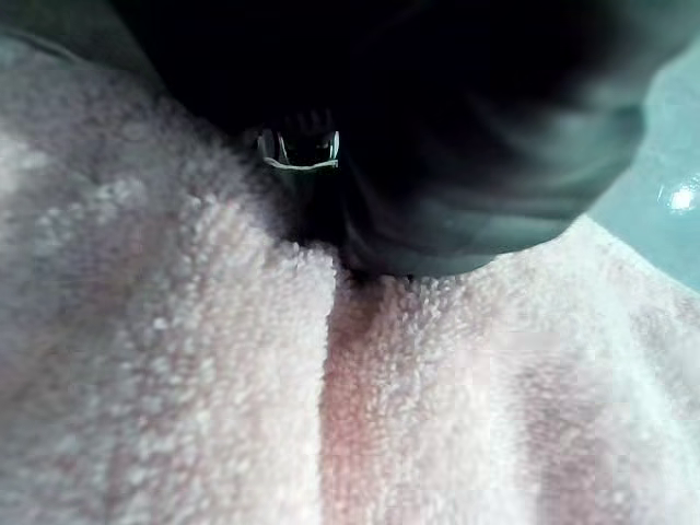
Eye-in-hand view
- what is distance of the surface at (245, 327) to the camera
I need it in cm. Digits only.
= 8.1
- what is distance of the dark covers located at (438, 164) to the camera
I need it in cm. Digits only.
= 6.4
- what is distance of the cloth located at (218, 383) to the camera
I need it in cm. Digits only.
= 7.4
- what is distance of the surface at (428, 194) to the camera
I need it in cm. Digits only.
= 7.0
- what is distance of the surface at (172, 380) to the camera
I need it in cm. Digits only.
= 7.1
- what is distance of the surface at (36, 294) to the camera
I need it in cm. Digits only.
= 7.6
